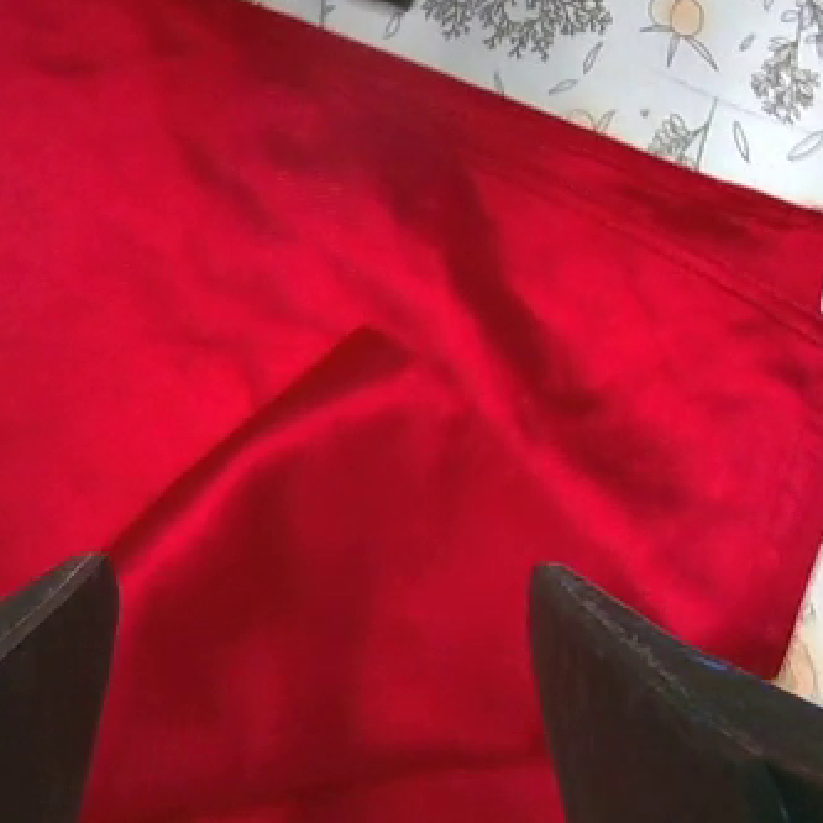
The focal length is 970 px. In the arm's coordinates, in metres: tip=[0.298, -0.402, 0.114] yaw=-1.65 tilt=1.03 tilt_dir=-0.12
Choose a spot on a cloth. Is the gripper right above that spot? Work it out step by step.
Cloth: pixel (282, 344)
Where the gripper would land: (298, 594)
Gap right in the image ≈ -0.005 m
Gap up in the image ≈ 0.061 m
Image right, in the arm's axes = (cos(yaw), sin(yaw)) = (cos(-1.65), sin(-1.65)) = (-0.079, -0.997)
Image up, in the arm's axes = (-sin(yaw), cos(yaw)) = (0.997, -0.079)
Move = gap right · image right + gap up · image up = -0.005 · (-0.079, -0.997) + 0.061 · (0.997, -0.079) = (0.061, 0.000) m
Target = tip + move = (0.298, -0.402) + (0.061, 0.000) = (0.359, -0.402) m
Length of the move = √(0.061² + 0.000²) = 0.061 m
Lined up (within 0.02 m)? 0.061 ≥ 0.02, so no
